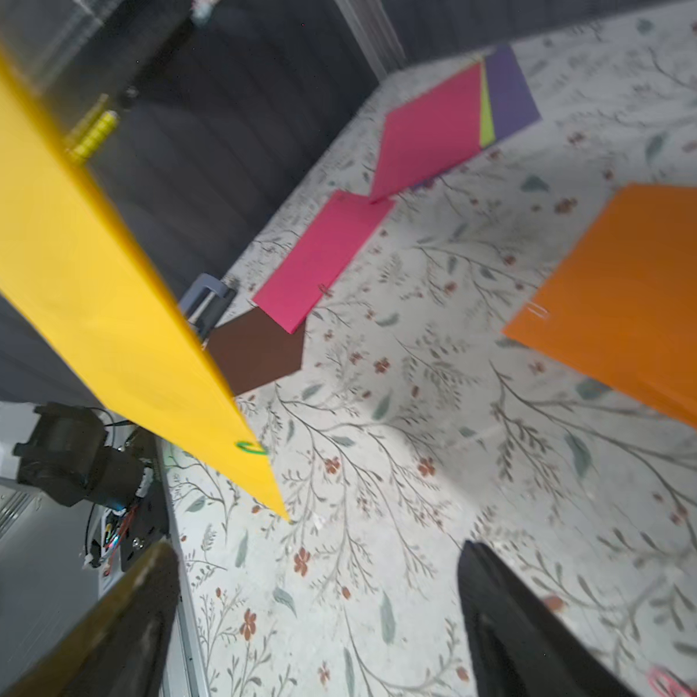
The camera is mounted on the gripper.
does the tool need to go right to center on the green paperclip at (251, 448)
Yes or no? no
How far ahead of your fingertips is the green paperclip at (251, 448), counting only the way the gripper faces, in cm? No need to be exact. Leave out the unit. 5
